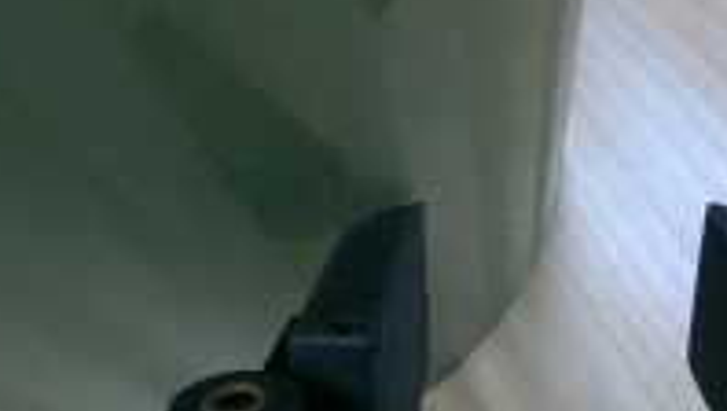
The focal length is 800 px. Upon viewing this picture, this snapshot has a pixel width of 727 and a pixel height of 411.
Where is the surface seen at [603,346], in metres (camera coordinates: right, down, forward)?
(0.052, 0.031, 0.168)

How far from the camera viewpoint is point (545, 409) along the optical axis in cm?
16.4

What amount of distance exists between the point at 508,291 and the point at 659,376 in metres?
0.04

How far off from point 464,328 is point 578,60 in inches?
3.35

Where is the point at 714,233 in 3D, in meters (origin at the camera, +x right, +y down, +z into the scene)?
(0.041, 0.003, 0.088)

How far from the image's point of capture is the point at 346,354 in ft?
0.24

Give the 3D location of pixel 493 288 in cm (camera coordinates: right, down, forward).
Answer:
(2.8, 1.8, 16.9)

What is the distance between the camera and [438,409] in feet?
0.56

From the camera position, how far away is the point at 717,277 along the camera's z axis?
8.7 centimetres

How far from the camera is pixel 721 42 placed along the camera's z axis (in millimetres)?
202

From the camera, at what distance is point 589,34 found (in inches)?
8.40

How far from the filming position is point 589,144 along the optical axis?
0.20 metres

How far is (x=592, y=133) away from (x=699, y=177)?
0.094 feet

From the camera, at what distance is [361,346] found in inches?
2.85

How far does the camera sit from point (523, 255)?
0.575 feet
